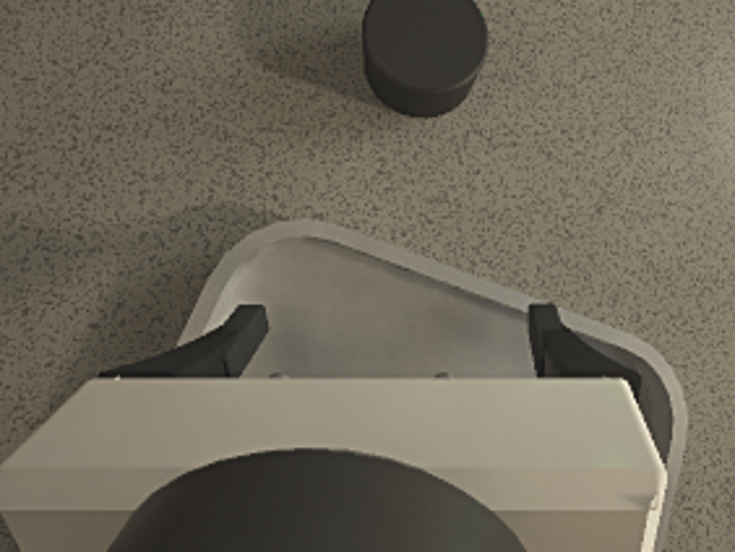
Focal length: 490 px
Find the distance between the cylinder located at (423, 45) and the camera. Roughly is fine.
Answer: 18 cm
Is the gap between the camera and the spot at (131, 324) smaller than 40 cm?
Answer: yep
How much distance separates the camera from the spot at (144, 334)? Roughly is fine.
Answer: 21 cm
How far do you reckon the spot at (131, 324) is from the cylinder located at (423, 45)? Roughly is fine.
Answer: 16 cm
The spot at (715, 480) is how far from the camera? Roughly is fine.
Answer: 20 cm
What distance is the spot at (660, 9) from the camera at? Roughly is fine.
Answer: 21 cm
